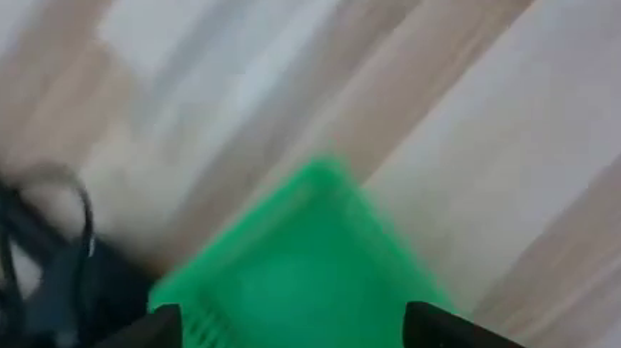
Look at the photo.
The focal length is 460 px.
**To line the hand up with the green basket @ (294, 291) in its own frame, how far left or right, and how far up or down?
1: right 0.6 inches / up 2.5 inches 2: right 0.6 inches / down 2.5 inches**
2

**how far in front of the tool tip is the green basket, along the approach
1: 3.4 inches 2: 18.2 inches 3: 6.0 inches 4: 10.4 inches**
3

